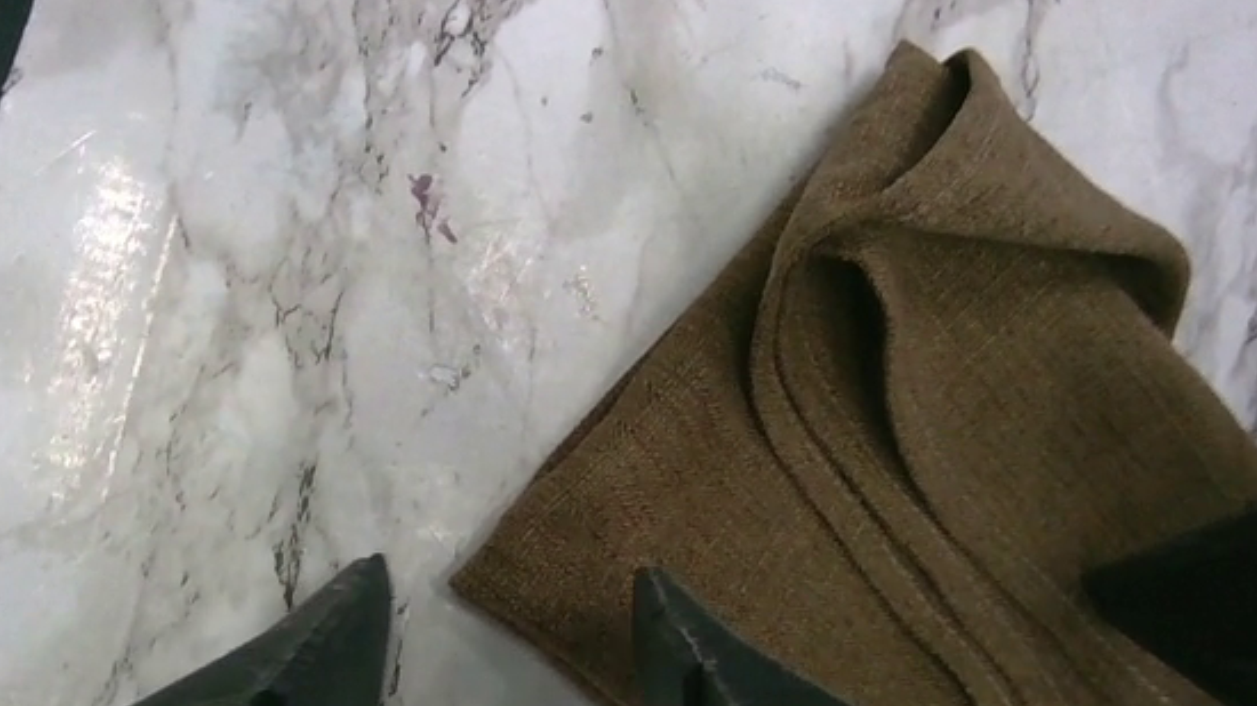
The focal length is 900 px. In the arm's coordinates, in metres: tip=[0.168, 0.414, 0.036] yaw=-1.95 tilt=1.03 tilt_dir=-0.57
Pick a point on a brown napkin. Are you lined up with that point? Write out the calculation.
Brown napkin: at (924, 410)
Spot straight below the gripper: (481, 590)
Error right in the picture ≈ 0.089 m
Error up in the picture ≈ 0.036 m
Picture right, in the arm's axes = (cos(yaw), sin(yaw)) = (cos(-1.95), sin(-1.95)) = (-0.370, -0.929)
Picture up, in the arm's axes = (-sin(yaw), cos(yaw)) = (0.929, -0.370)
Move = error right × picture right + error up × picture up = 0.089 × (-0.370, -0.929) + 0.036 × (0.929, -0.370) = (0.001, -0.096) m
Goal = tip + move = (0.168, 0.414) + (0.001, -0.096) = (0.169, 0.318) m
Distance to move = √(0.001² + (-0.096)²) = 0.096 m
Lined up (within 0.02 m)? 0.096 ≥ 0.02, so no
